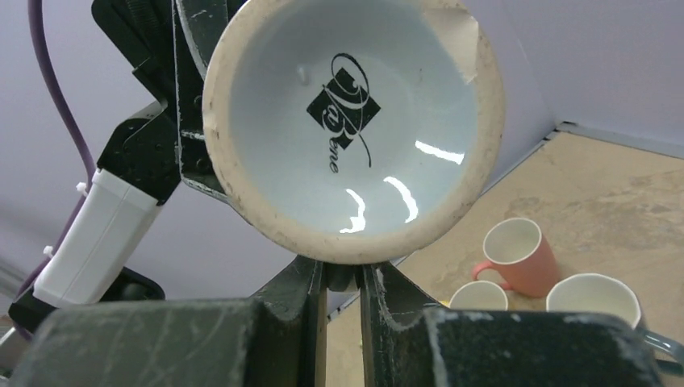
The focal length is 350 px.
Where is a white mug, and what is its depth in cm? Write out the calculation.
Location: (481, 294)
Endpoints: (452, 295), (506, 295)
Size in pixels = 506 - 452 = 54 px
Actual size ~ 7.0 cm
Distance = focal length * actual size / size in pixels = 350 * 7.0 / 54 = 45.4 cm
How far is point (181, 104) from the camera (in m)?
0.168
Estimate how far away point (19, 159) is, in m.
0.543
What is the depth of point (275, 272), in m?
0.776
